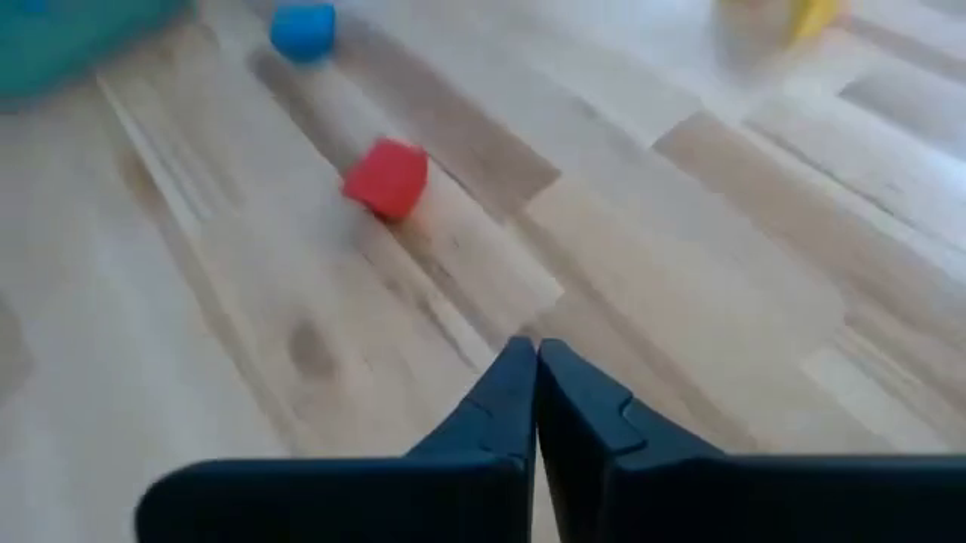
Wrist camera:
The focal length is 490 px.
What does the red block seen at (384, 186) measure across? A rough figure will do. -> around 3cm
the depth at the blue block seen at (304, 30)? A rough figure will do. -> around 31cm
